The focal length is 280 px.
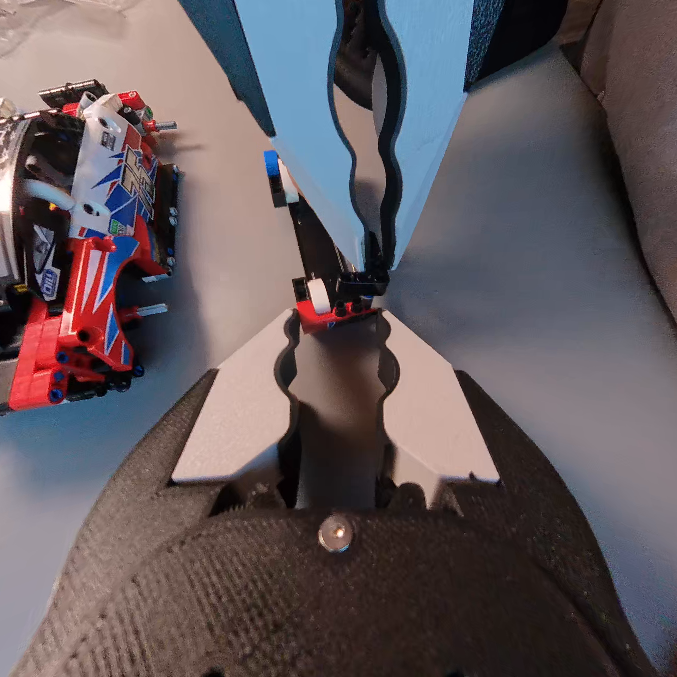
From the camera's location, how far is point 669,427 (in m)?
0.130

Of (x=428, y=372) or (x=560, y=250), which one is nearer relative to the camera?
(x=428, y=372)

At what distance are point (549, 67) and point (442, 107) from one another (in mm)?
217

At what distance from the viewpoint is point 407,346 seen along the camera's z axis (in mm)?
105

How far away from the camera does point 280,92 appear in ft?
0.268

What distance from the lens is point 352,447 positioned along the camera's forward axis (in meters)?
0.140

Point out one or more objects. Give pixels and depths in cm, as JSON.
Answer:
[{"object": "grey table", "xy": [513, 256], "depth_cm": 16.5}, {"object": "long black Technic sub-assembly", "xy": [315, 234], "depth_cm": 16.3}]

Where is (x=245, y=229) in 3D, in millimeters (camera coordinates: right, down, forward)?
(-62, -73, 189)

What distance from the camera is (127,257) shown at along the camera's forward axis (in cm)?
14.6

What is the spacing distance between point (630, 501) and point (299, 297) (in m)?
0.174

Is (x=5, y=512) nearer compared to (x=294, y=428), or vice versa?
(x=294, y=428)

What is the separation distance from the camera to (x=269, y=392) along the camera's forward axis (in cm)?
8.5

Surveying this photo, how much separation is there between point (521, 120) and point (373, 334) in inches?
7.44

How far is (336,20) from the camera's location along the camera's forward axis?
0.243 ft

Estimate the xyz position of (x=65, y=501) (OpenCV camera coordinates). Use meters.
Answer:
(-0.138, 0.082, 0.144)

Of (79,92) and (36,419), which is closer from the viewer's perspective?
(36,419)

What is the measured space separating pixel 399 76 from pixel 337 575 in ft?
0.405

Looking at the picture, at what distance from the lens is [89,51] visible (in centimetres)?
27.5
